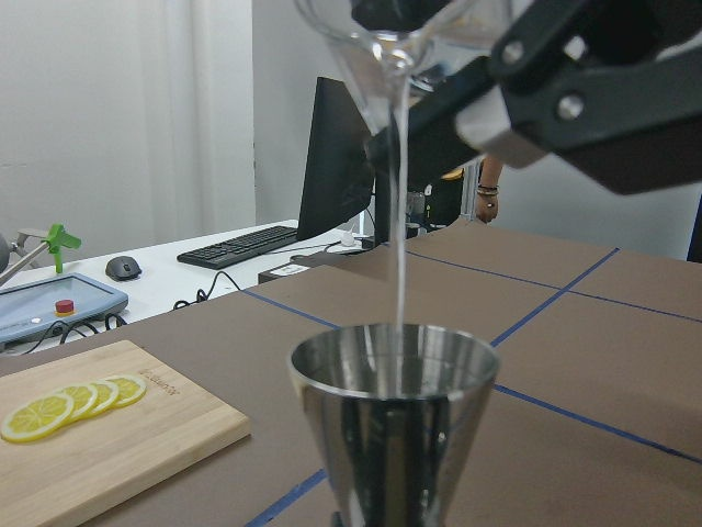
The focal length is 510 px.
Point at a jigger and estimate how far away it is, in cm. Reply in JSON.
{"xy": [393, 400], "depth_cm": 13.7}
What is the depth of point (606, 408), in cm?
54.0
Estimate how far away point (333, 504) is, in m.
0.40
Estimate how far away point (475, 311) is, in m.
0.80
